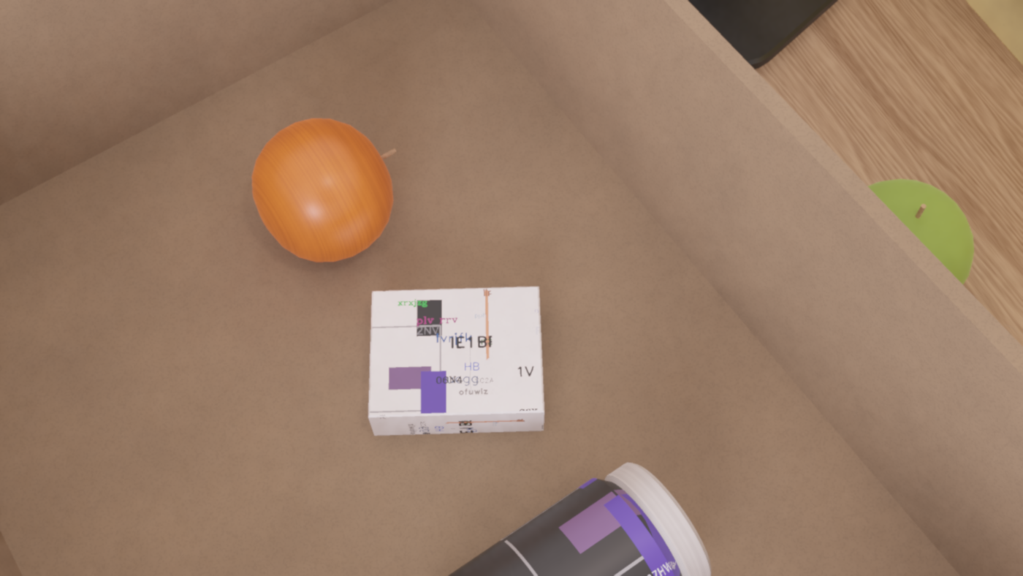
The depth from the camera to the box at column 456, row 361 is 60.4 centimetres.
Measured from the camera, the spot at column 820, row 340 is 57.6 centimetres away.
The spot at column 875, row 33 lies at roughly 73.9 centimetres from the camera.
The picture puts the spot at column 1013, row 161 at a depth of 69.5 centimetres.
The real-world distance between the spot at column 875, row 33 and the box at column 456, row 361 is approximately 35.1 centimetres.
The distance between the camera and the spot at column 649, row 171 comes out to 64.5 centimetres.
